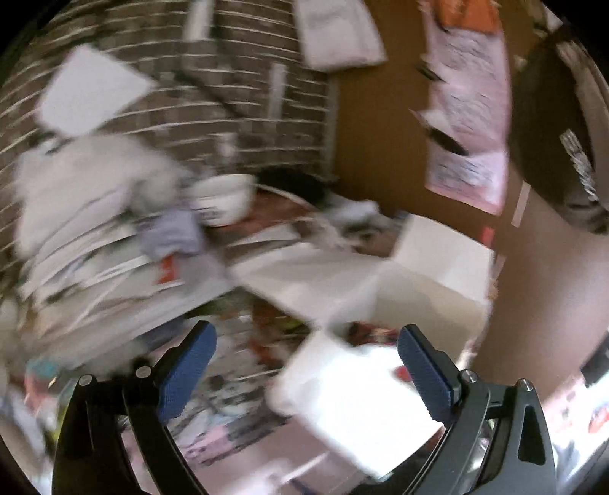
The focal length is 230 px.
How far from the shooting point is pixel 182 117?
1.464ft

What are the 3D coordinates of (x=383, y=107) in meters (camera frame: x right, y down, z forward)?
(0.218, -0.418, 0.517)

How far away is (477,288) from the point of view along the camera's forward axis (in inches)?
9.15

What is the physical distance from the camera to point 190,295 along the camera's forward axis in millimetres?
303

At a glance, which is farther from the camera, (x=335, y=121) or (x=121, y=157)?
(x=335, y=121)

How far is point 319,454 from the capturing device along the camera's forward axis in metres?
0.211

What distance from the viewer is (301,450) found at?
0.214m

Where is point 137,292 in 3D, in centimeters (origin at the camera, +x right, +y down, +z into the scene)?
(-23.8, 4.6, 27.0)

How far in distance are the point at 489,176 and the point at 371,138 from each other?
0.356 m

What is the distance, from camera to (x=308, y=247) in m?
0.390

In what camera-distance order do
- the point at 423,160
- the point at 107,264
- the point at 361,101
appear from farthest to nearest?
the point at 361,101 > the point at 423,160 > the point at 107,264

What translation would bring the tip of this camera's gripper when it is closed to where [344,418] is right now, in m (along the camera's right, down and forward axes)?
(0.031, 0.088, 0.019)

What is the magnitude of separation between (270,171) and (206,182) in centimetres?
15.2

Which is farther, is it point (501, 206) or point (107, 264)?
point (501, 206)

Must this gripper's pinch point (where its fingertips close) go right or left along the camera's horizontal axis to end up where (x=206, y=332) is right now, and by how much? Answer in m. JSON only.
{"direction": "left", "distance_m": 0.046}

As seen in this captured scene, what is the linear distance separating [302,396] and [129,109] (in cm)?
64.3

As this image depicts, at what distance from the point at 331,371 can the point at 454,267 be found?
0.200 meters

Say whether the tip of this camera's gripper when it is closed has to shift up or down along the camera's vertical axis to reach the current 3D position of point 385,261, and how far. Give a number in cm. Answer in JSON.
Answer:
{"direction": "up", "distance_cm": 3.3}

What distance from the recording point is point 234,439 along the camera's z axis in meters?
0.218

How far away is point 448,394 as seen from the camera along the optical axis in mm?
57

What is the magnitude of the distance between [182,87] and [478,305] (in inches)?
28.60

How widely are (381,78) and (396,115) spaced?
126mm

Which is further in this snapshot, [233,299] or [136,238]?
[233,299]

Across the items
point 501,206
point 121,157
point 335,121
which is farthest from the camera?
point 335,121

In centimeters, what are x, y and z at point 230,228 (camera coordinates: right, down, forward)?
(-11.8, -5.1, 36.2)

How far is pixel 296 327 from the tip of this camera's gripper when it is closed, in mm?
263

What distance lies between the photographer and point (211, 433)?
0.718ft
